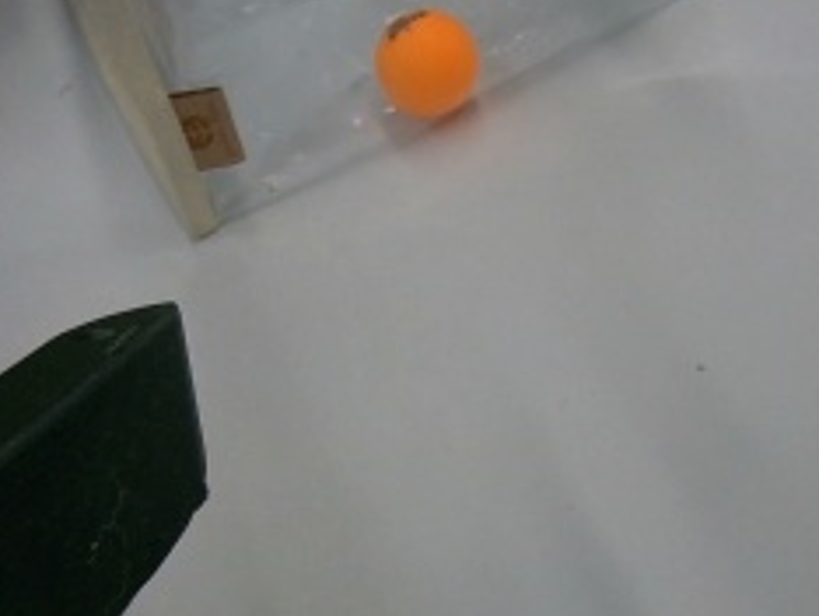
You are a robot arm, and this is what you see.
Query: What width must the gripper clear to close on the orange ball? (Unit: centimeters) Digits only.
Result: 3.9
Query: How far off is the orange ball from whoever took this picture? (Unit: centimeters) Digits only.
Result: 28.5
